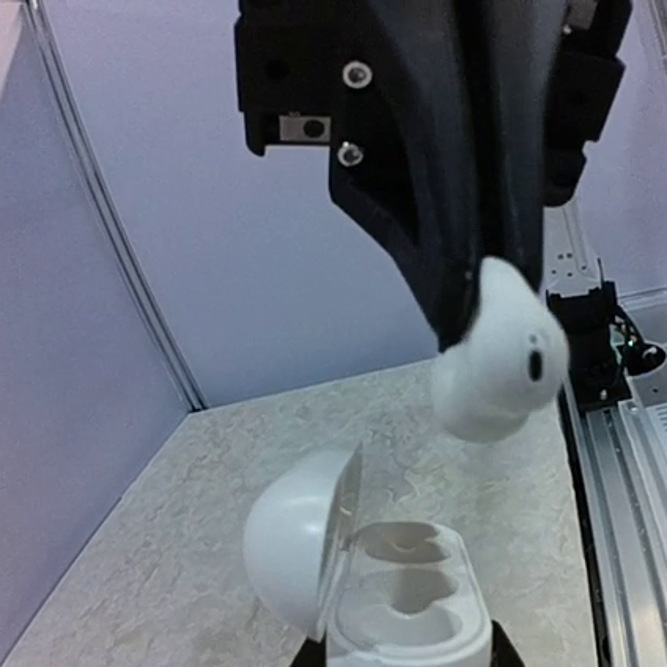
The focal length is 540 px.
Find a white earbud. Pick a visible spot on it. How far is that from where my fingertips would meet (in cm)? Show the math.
Where the fingertips would meet: at (406, 647), depth ≈ 9.3 cm
White earbud: at (505, 370), depth ≈ 6.2 cm
Ahead = object depth - fingertip depth = 6.2 - 9.3 = -3.1 cm
Right of the fingertips ≈ 1.1 cm
Down from the fingertips ≈ -5.3 cm
Straight-line distance = sqrt(ahead^2 + right^2 + down^2) = sqrt((-3.1)^2 + 1.1^2 + (-5.3)^2) = 6.2 cm
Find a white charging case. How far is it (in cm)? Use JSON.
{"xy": [389, 593], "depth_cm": 7.4}
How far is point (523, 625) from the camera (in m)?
0.39
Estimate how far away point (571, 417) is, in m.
0.63
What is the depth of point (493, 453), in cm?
61.3
